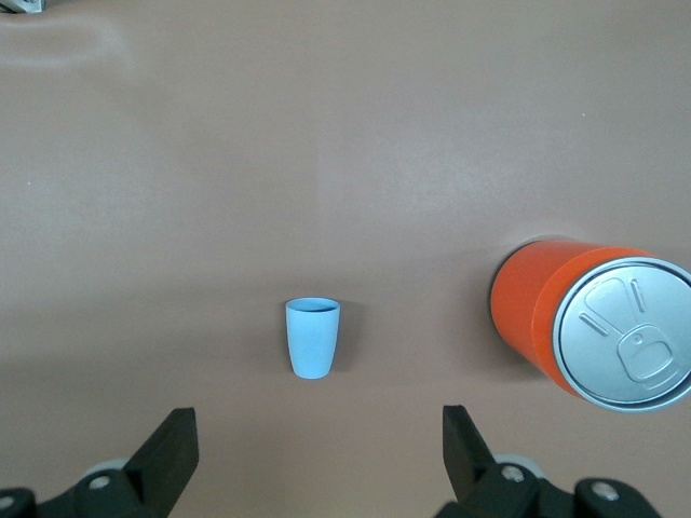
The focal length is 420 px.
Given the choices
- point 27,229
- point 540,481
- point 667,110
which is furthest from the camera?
point 27,229

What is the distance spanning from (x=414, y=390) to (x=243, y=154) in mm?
450

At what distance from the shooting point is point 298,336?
0.592 metres

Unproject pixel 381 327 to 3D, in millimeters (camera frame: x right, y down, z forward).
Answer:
(52, 104, 649)

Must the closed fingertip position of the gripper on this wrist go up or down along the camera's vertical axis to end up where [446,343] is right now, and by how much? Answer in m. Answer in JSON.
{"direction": "down", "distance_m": 0.069}

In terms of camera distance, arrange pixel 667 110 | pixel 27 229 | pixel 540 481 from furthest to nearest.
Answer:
pixel 27 229 > pixel 667 110 > pixel 540 481

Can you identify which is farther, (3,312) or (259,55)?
(3,312)

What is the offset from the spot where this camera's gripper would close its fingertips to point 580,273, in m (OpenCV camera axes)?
(0.252, -0.046, 0.269)

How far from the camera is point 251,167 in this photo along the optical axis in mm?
635

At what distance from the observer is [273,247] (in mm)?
645

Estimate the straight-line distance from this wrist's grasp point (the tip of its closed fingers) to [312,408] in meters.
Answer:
0.538

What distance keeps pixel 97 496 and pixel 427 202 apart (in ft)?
1.876

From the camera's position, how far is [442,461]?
0.666 meters

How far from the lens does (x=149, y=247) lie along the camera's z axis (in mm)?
657

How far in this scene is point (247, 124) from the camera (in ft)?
2.062

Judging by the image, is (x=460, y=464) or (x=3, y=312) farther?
(x=3, y=312)

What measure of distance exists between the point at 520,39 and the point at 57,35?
0.691 meters

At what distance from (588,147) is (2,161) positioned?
898 millimetres

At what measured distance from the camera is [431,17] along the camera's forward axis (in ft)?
1.959

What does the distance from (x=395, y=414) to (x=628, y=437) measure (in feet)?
1.190

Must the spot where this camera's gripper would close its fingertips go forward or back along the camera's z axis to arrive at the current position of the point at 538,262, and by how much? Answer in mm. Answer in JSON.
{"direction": "forward", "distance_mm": 355}

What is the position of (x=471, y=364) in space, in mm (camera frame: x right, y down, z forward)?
(191, 161, 646)

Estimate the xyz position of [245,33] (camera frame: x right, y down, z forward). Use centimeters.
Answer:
(-15.2, -33.6, 61.5)

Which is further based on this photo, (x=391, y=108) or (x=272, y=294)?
(x=272, y=294)

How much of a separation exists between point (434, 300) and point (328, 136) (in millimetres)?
295

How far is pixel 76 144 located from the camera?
646 mm

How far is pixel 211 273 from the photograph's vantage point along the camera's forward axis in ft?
2.151
